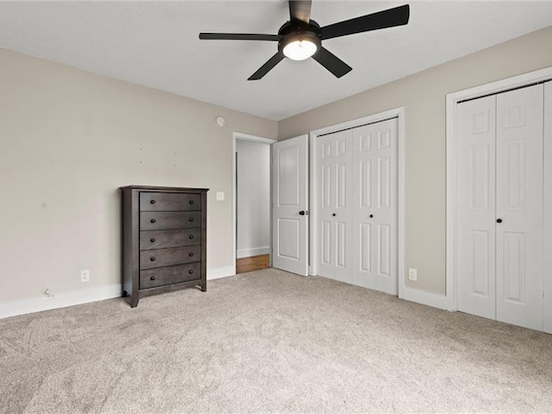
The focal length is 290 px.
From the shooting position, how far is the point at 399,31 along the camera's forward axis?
2377 mm

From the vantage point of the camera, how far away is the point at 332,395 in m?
1.54

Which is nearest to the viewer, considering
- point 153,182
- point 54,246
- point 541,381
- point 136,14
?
point 541,381

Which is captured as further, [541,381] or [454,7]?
[454,7]

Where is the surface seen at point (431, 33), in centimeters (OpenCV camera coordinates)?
(123, -139, 241)

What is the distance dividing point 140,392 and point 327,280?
2.80m

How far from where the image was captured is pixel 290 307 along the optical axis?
2851 mm

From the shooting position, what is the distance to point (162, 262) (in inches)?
120

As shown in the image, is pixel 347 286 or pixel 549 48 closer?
pixel 549 48

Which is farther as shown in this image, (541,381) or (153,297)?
(153,297)

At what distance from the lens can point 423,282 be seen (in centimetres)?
307

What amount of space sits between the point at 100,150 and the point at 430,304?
147 inches

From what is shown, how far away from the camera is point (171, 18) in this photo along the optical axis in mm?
2150

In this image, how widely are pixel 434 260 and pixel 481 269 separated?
0.38 m

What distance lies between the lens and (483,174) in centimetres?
270

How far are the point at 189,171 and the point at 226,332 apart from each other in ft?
7.25

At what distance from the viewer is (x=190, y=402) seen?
1.44 metres

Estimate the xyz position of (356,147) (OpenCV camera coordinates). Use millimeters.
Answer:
(990, -742, 3705)

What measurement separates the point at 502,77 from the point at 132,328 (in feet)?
12.1

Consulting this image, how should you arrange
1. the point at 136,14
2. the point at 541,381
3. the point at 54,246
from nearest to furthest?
the point at 541,381 < the point at 136,14 < the point at 54,246

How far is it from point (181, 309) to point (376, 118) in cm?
295

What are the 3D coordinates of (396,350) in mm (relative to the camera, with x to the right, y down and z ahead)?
(814, 971, 2025)

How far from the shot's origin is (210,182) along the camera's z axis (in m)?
3.97
